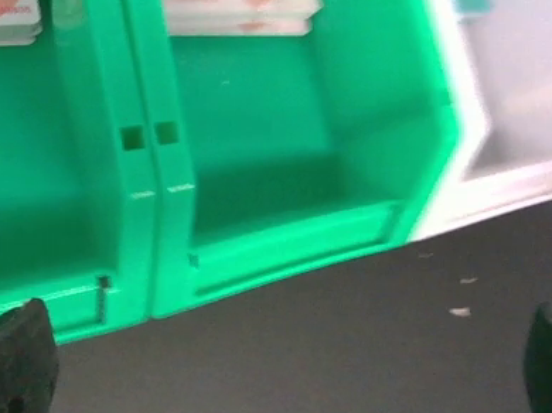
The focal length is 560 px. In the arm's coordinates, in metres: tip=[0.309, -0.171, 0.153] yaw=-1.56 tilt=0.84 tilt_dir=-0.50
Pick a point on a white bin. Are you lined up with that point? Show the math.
White bin: pixel (548, 72)
Spot straight below the gripper: (141, 316)
Offset right in the picture ~ 0.211 m
Offset up in the picture ~ 0.127 m
Picture right, in the arm's axes = (cos(yaw), sin(yaw)) = (cos(-1.56), sin(-1.56)) = (0.011, -1.000)
Picture up, in the arm's axes = (-sin(yaw), cos(yaw)) = (1.000, 0.011)
Move = offset right * picture right + offset up * picture up = 0.211 * (0.011, -1.000) + 0.127 * (1.000, 0.011) = (0.129, -0.210) m
Goal = tip + move = (0.309, -0.171) + (0.129, -0.210) = (0.438, -0.381) m
Distance to move = sqrt(0.129**2 + (-0.210)**2) = 0.246 m
Lined up (within 0.02 m)? 0.246 >= 0.02, so no
